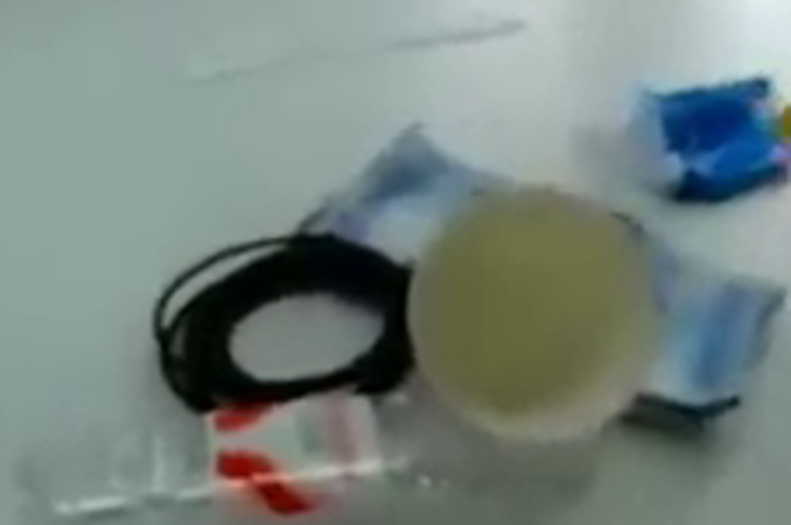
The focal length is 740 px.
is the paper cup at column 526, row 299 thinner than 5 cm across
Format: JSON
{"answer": false}
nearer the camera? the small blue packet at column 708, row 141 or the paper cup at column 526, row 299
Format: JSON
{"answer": "paper cup"}
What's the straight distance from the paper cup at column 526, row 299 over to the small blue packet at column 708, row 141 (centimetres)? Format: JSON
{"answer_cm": 29.1}
